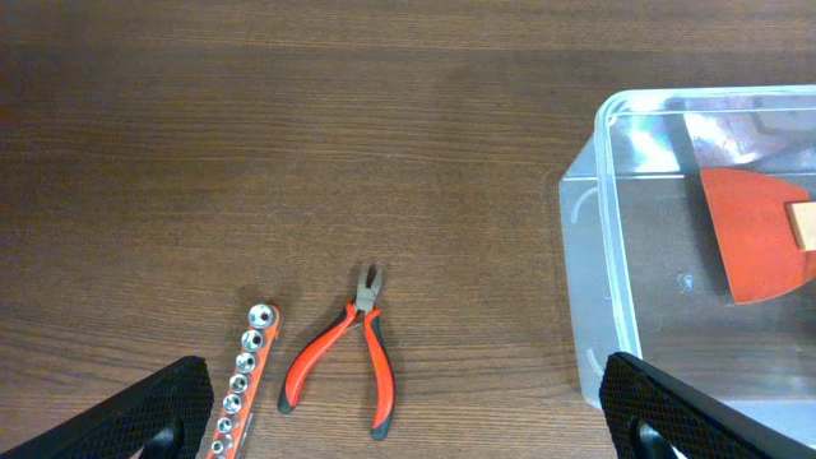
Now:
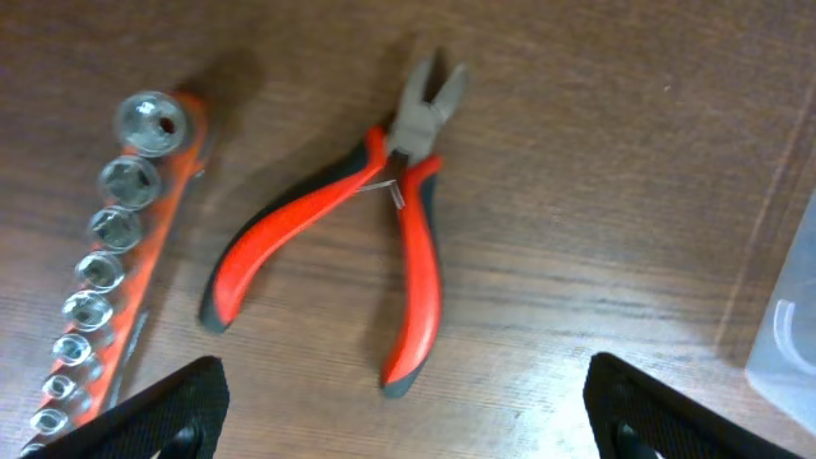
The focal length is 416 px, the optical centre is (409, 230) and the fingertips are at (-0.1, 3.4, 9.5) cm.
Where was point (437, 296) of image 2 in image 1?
[391, 379]
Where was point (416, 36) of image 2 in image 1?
[361, 262]
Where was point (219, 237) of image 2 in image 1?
[286, 366]
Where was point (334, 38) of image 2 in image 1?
[329, 270]
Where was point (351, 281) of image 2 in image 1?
[350, 379]
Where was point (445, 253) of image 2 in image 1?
[393, 355]
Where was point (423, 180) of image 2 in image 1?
[372, 320]
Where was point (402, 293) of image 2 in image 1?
[375, 381]
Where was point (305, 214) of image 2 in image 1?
[322, 345]
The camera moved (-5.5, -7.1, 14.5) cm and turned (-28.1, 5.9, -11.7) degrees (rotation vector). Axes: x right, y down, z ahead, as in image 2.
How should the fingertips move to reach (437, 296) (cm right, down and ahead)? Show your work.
Match in image 1: (391, 379)
Lens distortion: small
With the camera's turn undone = (391, 379) rotated by (28.1, -5.9, 11.7) degrees = (341, 159)
Parallax in y = 159 - 296 = -137 px
Pixels from centre = 159 - 230 = -71 px
Depth = (focal length * move down - pixels from centre * move ahead) / parallax = (416 * (-7.1) - (-71) * 14.5) / (-137) = (-2953.6 - (-1029.5)) / (-137) = -1924.1 / (-137) = 14.0 cm
Right of the camera = (x - centre x) * depth / focal length = (437 - 409) * 14.0 / 416 = 0.9 cm
Down from the camera = (y - centre y) * depth / focal length = (296 - 230) * 14.0 / 416 = 2.2 cm
From the fingertips = (right, down, depth) - fingertips = (0.9, 2.2, 14.0) - (-0.1, 3.4, 9.5) = (1.0, -1.2, 4.5) cm
Would closing now pinch that exact spot? no
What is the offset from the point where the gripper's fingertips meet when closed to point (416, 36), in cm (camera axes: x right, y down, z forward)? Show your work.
Match in image 1: (361, 262)
Lens distortion: small
With the camera's turn undone = (361, 262) rotated by (28.1, -5.9, 11.7) degrees = (326, 30)
Parallax in x = 326 - 416 = -90 px
Pixels from centre = 326 - 409 = -83 px
Depth = (focal length * move right - pixels from centre * move ahead) / parallax = (416 * (-5.5) - (-83) * 14.5) / (-90) = (-2288 - (-1203.5)) / (-90) = -1084.5 / (-90) = 12.1 cm
Right of the camera = (x - centre x) * depth / focal length = (416 - 409) * 12.1 / 416 = 0.2 cm
Down from the camera = (y - centre y) * depth / focal length = (36 - 230) * 12.1 / 416 = -5.6 cm
From the fingertips = (right, down, depth) - fingertips = (0.2, -5.6, 12.1) - (-0.1, 3.4, 9.5) = (0.3, -9.0, 2.6) cm
Would closing now pinch that exact spot? no
